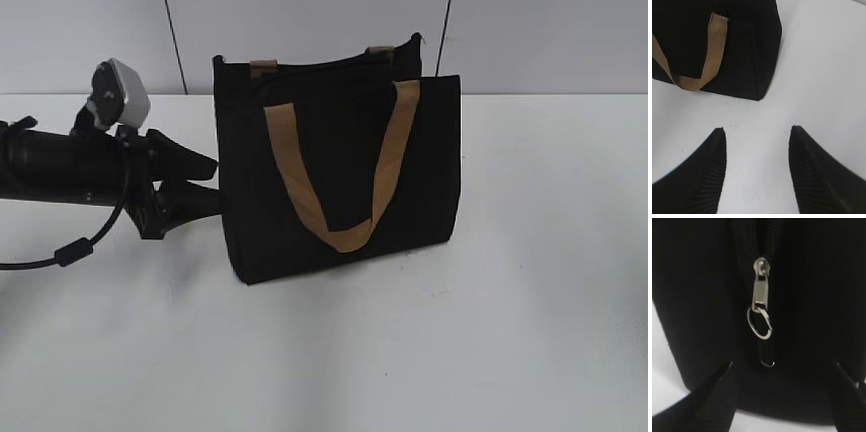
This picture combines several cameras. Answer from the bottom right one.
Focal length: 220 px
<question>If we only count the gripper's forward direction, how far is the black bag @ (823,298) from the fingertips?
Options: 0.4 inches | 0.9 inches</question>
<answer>0.9 inches</answer>
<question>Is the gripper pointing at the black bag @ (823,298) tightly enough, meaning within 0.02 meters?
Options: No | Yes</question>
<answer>No</answer>
